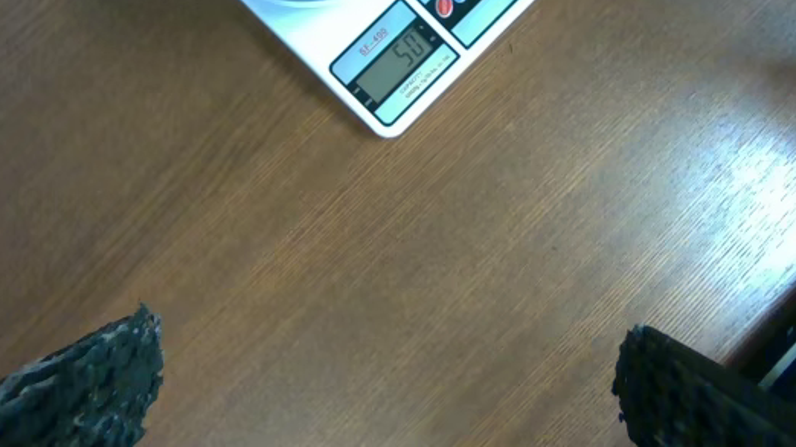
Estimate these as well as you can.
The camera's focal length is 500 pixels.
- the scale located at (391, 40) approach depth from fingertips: 0.26 m
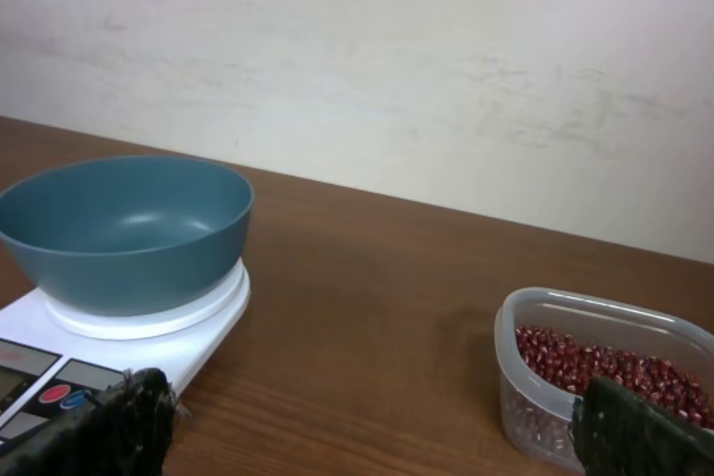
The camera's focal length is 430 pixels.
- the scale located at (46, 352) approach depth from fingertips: 0.15 m
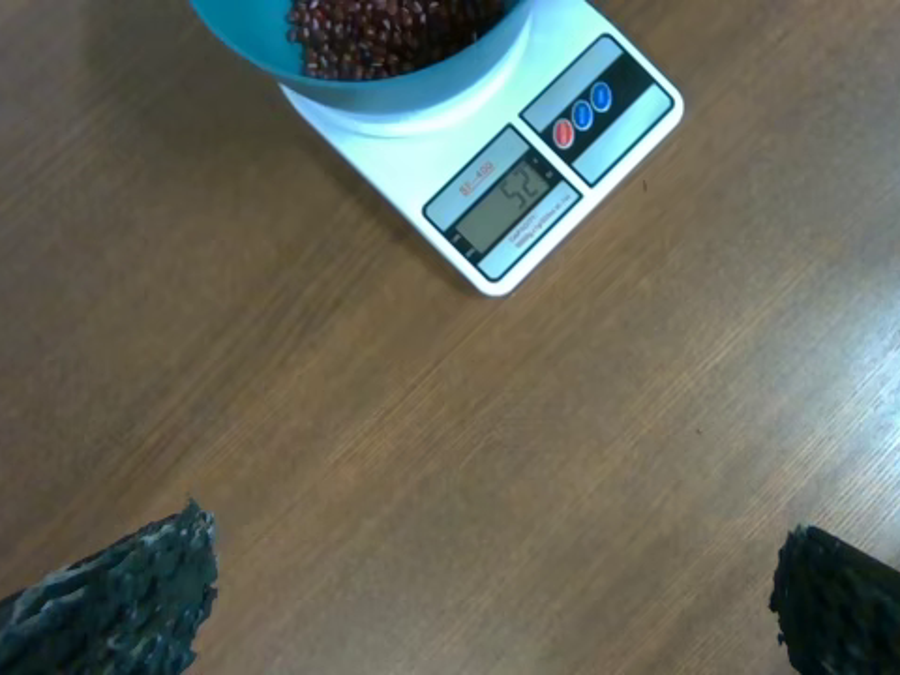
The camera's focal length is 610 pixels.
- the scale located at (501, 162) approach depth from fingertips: 0.26 m
